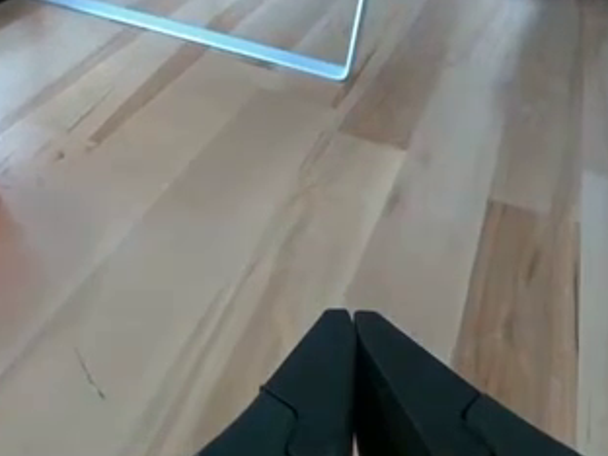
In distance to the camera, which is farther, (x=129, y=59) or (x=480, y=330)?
(x=129, y=59)

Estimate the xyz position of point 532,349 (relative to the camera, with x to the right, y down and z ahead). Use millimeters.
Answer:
(82, 44, 225)

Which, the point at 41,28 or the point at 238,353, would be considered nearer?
the point at 238,353

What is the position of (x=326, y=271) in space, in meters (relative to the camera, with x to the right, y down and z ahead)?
(0.009, 0.017, 0.243)

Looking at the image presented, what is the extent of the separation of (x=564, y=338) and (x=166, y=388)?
143mm

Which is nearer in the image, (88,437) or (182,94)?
(88,437)

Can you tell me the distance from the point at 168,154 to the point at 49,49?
11.9 cm

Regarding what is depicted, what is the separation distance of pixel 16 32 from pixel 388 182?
23.2cm

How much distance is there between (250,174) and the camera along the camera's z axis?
0.283 meters

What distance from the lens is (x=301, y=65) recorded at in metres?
0.363

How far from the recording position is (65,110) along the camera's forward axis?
305 mm

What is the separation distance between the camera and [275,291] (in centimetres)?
23.2

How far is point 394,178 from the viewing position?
0.295 metres

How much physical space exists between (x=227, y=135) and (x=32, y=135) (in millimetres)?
88

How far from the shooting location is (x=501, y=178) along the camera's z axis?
0.306 meters

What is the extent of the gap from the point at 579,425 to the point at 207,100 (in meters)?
0.227

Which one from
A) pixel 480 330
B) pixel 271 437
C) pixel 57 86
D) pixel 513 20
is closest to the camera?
pixel 271 437

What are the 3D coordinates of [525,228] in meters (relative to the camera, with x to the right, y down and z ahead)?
(0.097, 0.001, 0.277)

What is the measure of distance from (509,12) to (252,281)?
34.8 centimetres

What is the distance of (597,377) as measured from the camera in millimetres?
219

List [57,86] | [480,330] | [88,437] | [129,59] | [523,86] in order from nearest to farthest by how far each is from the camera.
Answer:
[88,437] → [480,330] → [57,86] → [129,59] → [523,86]

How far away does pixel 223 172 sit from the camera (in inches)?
11.11

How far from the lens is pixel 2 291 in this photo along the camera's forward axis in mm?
216
